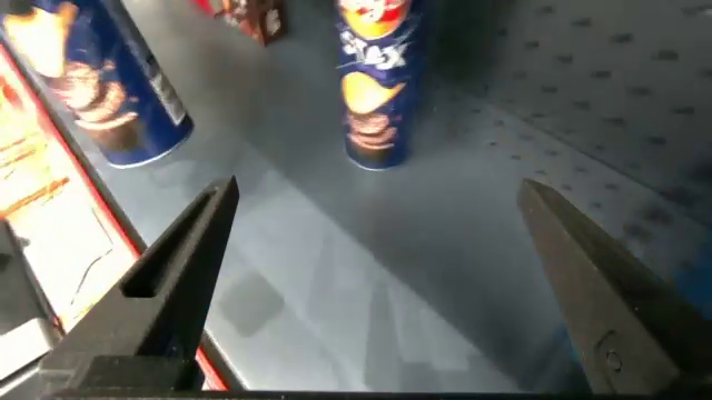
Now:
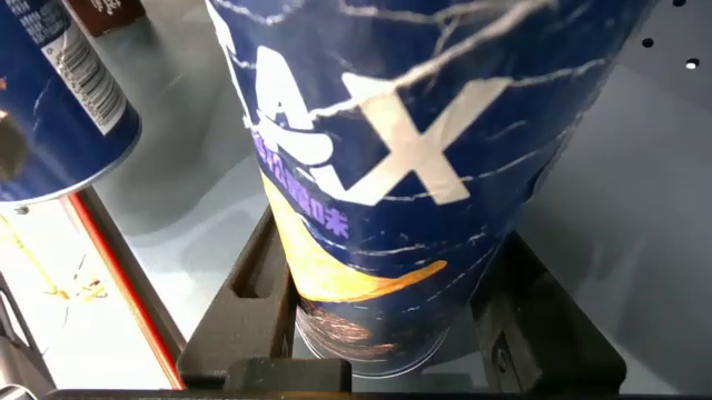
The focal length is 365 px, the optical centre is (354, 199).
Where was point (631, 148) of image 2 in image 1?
[441, 175]
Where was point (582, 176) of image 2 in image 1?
[410, 192]
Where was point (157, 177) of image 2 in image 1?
[157, 200]
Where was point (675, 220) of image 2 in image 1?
[456, 216]
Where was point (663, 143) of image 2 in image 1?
[460, 172]
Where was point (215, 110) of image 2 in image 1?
[193, 157]
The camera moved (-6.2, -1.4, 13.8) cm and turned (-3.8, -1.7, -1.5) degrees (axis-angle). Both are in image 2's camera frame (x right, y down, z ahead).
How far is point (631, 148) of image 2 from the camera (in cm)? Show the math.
Match in image 1: (441, 175)
Lens distortion: small
With the camera's turn undone = (441, 175) rotated by (3.8, 1.7, 1.5) degrees = (454, 153)
Shift in x = 454 - 631 = -177 px
Pixels from centre = 454 - 354 = 100 px
Depth = (focal length × move right - pixels from centre × move ahead) / shift = (365 × (-6.2) - 100 × 13.8) / (-177) = (-2263 - 1380) / (-177) = -3643 / (-177) = 20.6 cm
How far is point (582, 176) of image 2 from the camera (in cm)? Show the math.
Match in image 1: (410, 192)
Lens distortion: small
With the camera's turn undone = (410, 192) rotated by (3.8, 1.7, 1.5) degrees = (422, 169)
Shift in x = 422 - 582 = -160 px
Pixels from centre = 422 - 354 = 68 px
Depth = (focal length × move right - pixels from centre × move ahead) / shift = (365 × (-6.2) - 68 × 13.8) / (-160) = (-2263 - 938.4) / (-160) = -3201.4 / (-160) = 20.0 cm
